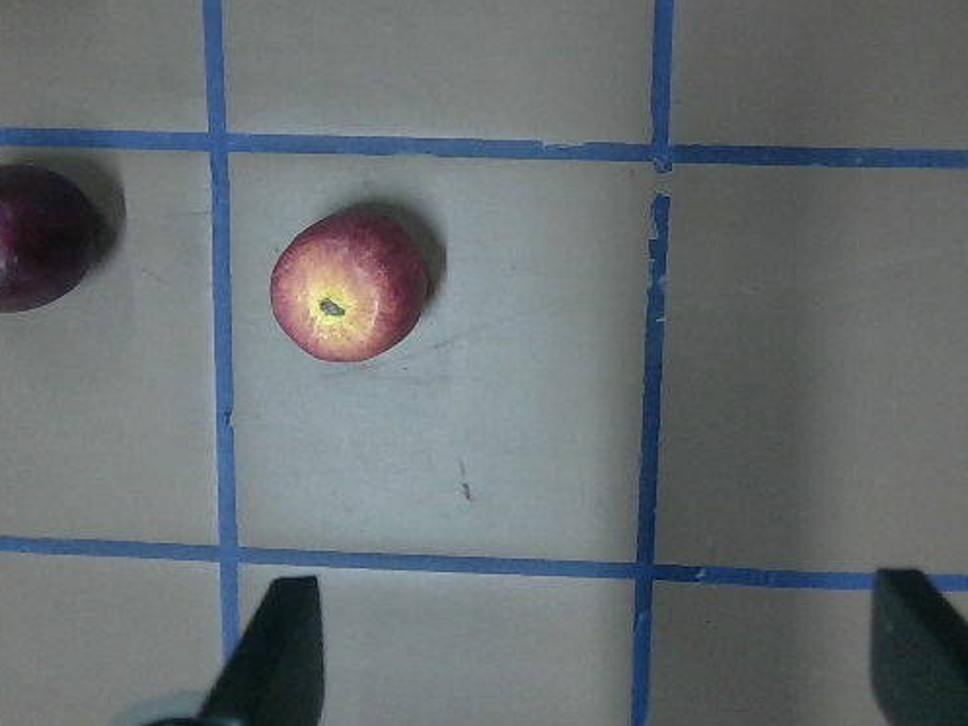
Operator: What lateral correction lines the TCP up with the dark purple apple seen at x=2, y=238, in metres?
Robot: 0.263 to the left
Operator: Give the along-axis distance from the fingertip plane to the dark purple apple seen at x=2, y=238. Give it in metres. Digits only.
Robot: 0.276
